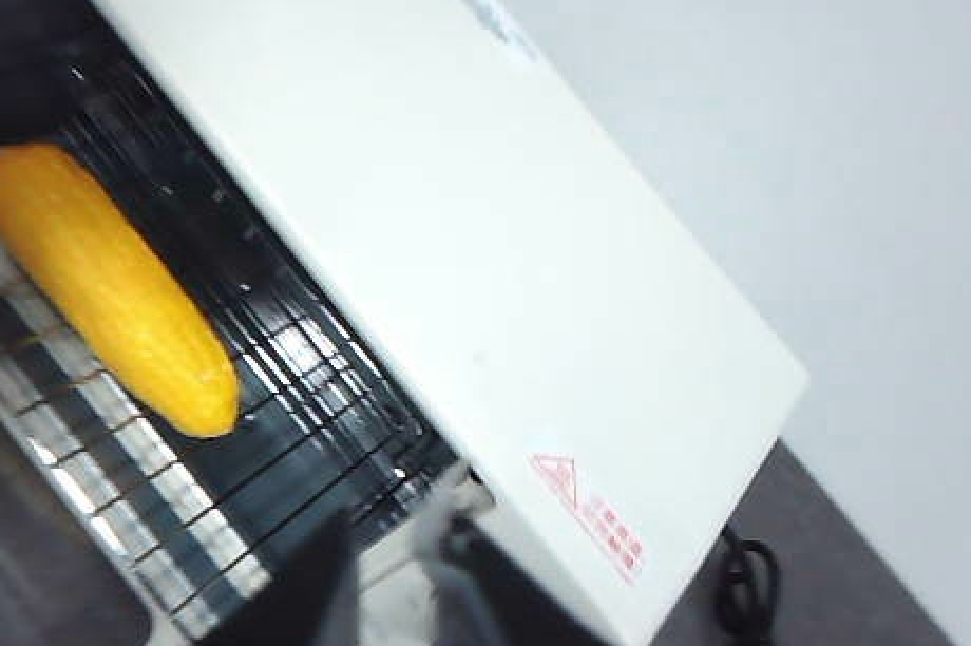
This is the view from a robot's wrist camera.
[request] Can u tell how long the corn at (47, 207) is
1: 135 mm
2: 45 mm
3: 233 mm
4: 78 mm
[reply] 1: 135 mm
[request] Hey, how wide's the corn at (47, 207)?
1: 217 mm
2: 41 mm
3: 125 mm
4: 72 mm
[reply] 2: 41 mm
